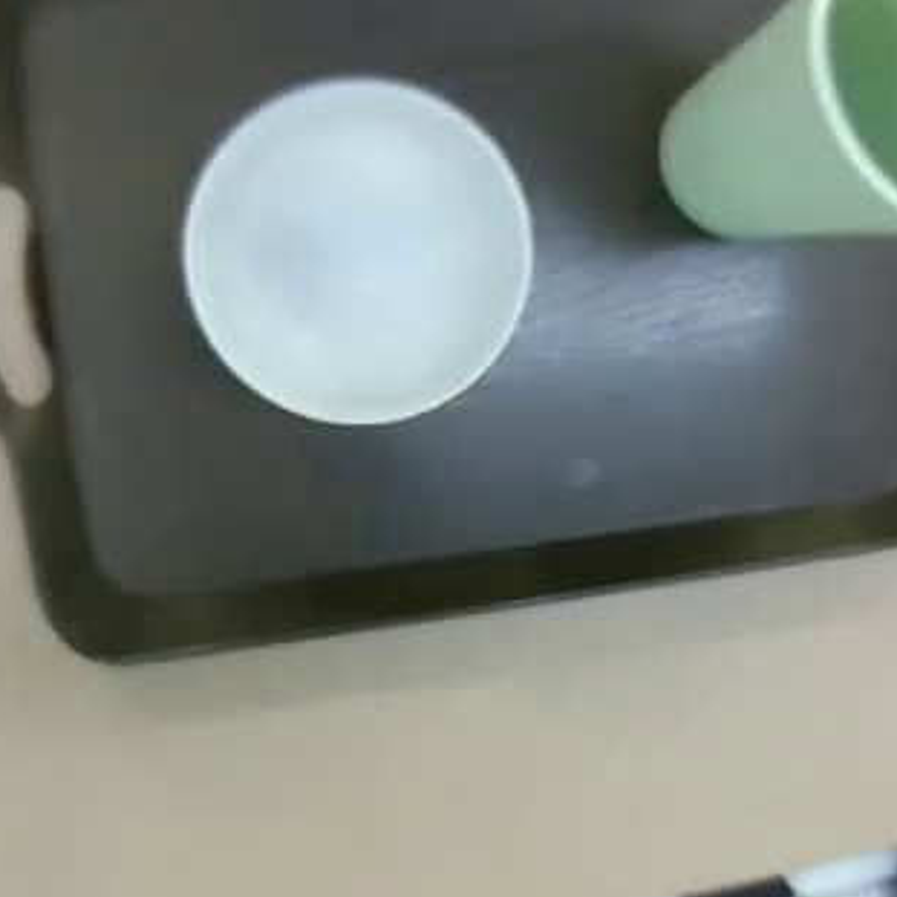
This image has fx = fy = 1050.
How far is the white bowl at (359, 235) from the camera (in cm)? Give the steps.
Actual span ≈ 12.8 cm
Opposite edges: (183, 250), (532, 250)
Span in pixels = 532 - 183 = 349 px
Distance = focal length * actual span / span in pixels = 1050 * 12.8 / 349 = 38.5 cm
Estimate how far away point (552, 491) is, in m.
0.430
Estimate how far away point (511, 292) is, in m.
0.366
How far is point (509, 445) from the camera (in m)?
0.422
